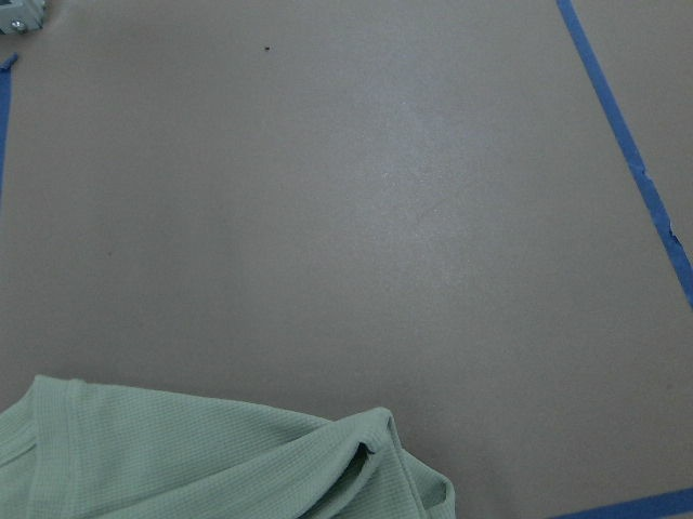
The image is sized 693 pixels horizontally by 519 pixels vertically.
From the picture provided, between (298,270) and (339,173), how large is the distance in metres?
0.069

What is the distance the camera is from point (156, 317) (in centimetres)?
28.3

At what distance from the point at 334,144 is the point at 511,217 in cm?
12.0

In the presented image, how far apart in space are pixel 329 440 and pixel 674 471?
0.171 m

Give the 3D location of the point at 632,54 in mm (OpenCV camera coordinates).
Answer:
(195, -140, 342)

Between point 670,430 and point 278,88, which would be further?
point 278,88

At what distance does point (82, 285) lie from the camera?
29.2 centimetres

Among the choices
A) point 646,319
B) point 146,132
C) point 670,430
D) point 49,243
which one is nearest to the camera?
point 670,430

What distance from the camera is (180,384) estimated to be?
26.9 centimetres

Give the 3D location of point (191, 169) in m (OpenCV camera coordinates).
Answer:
(-0.100, -0.057, 0.319)

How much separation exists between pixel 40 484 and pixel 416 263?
0.745ft

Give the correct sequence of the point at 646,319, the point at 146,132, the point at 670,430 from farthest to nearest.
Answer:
the point at 146,132 > the point at 646,319 > the point at 670,430

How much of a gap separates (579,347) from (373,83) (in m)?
0.211

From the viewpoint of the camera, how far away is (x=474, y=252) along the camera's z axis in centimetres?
29.2

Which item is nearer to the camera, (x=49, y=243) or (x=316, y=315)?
(x=316, y=315)

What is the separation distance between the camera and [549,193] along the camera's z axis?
0.305 meters

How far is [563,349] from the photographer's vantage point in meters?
0.270

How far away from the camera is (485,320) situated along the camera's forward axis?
0.277 metres

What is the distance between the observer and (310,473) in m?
0.246

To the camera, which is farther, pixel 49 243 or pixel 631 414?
pixel 49 243

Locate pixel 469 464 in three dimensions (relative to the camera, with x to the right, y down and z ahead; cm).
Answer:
(6.1, 10.3, 25.0)

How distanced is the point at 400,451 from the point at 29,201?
10.62 inches

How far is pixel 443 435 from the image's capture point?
255mm
